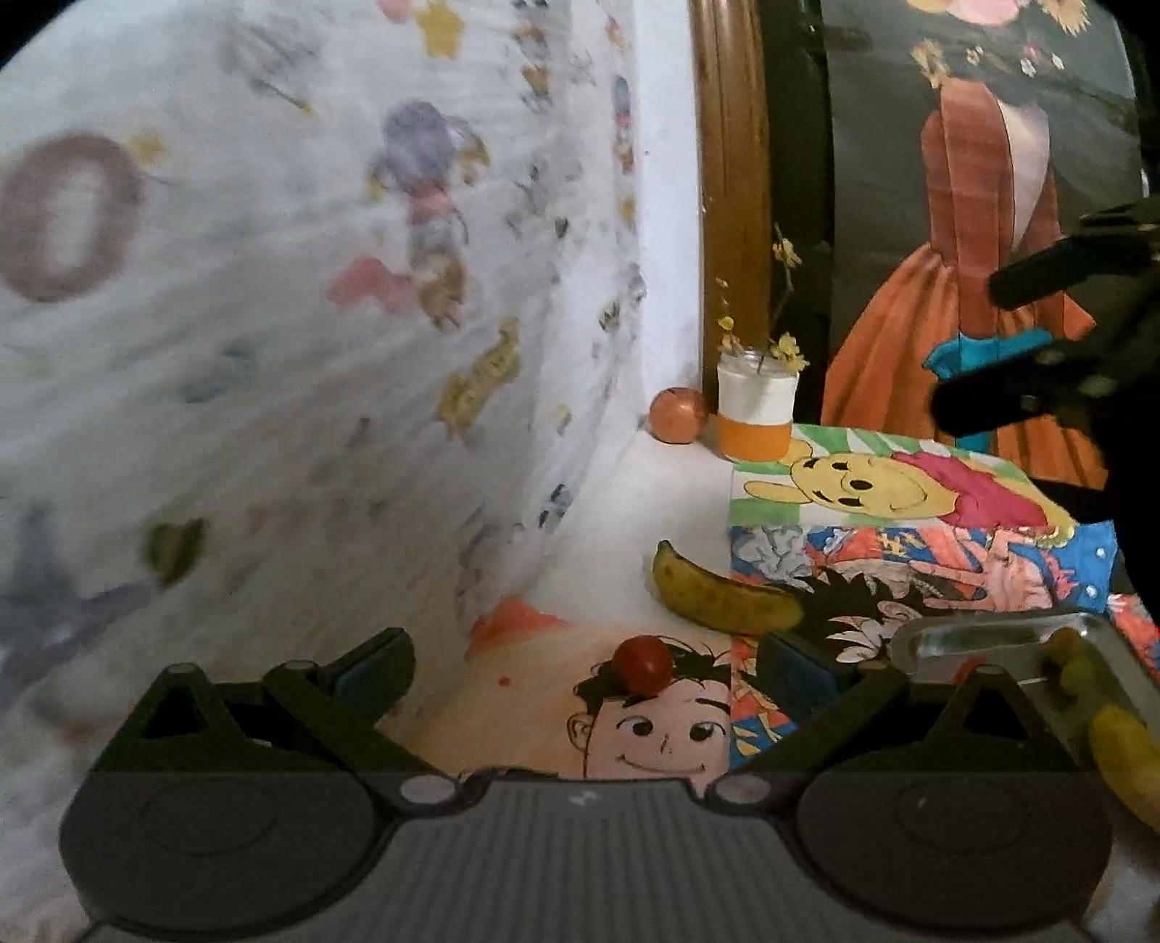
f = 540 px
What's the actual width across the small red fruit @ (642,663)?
0.029 metres
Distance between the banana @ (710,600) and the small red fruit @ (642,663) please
0.067 metres
